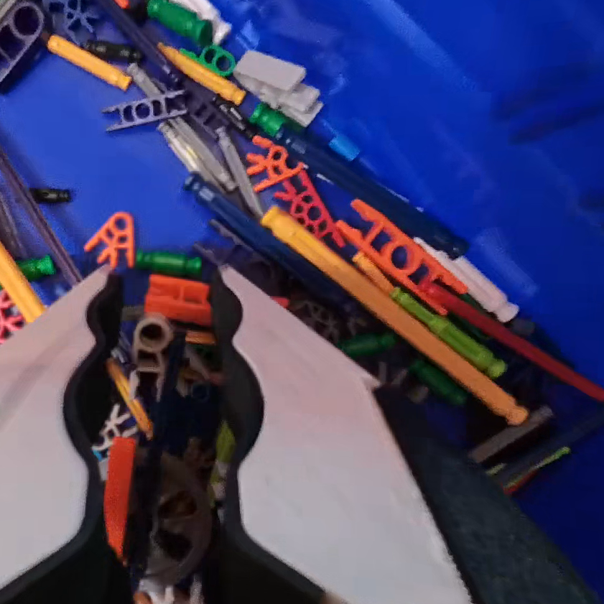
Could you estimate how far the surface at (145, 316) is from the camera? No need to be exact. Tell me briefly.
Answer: 0.14 meters from the camera.
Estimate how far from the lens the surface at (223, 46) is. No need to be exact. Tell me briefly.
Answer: Looks like 0.15 meters.
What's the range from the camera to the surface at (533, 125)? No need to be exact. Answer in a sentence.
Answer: It's 0.11 meters away.
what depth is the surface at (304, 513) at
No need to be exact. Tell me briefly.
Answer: Somewhere near 0.07 meters.
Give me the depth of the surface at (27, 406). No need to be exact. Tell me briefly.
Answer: 0.08 meters.
